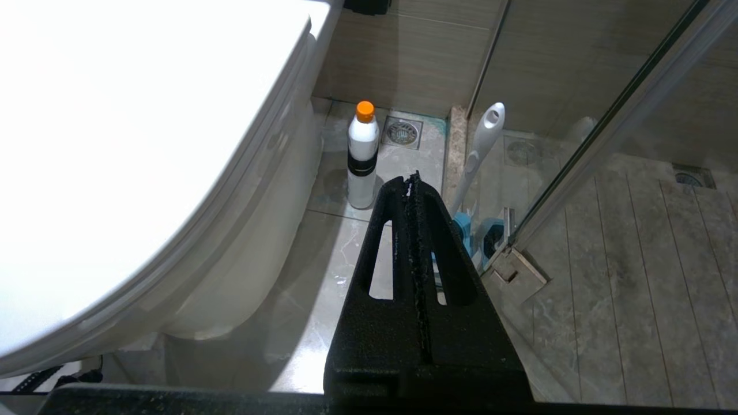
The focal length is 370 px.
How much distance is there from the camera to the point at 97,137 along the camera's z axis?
375 mm

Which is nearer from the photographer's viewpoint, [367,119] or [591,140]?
[591,140]

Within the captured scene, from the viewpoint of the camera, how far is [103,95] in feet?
1.333

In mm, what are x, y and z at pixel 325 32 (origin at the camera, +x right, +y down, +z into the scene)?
(-66, -267, 544)

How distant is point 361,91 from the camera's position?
982 mm

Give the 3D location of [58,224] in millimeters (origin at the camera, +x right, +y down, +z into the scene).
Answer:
(-275, 9, 325)

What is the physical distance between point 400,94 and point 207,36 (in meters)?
0.579

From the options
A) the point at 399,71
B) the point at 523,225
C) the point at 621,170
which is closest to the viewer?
the point at 621,170

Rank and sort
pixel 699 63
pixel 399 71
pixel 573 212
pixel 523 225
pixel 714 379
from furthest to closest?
pixel 399 71
pixel 714 379
pixel 523 225
pixel 573 212
pixel 699 63

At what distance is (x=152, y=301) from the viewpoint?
0.347m

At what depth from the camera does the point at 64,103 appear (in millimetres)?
397

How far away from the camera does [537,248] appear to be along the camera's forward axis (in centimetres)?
42.3

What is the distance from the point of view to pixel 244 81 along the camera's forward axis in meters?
0.426

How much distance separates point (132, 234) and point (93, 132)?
0.141 meters

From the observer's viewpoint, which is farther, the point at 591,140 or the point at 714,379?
the point at 714,379

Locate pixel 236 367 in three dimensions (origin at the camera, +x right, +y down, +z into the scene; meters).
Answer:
(-0.243, 0.280, 0.676)

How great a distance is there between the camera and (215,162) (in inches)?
14.26

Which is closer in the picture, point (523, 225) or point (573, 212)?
point (573, 212)

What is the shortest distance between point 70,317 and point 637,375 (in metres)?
0.774

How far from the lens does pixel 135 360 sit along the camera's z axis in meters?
0.673

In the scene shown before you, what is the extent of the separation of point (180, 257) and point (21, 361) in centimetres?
12.9

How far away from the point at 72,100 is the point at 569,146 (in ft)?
1.680

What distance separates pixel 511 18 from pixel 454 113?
29.2cm
